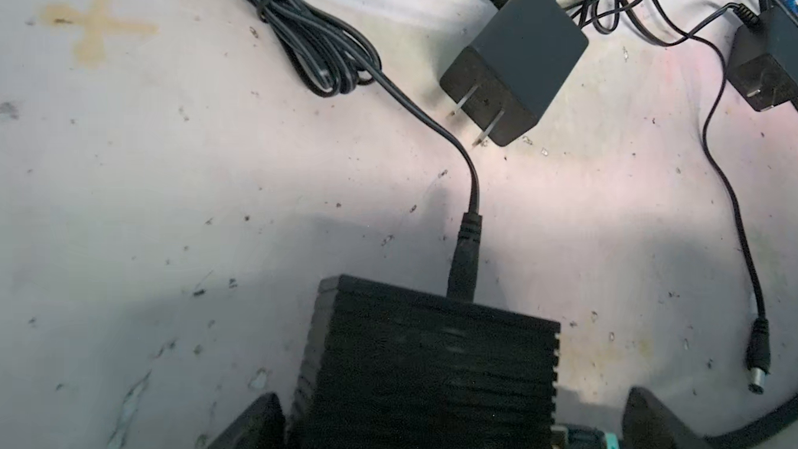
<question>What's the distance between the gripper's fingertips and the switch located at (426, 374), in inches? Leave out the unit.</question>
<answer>0.4</answer>
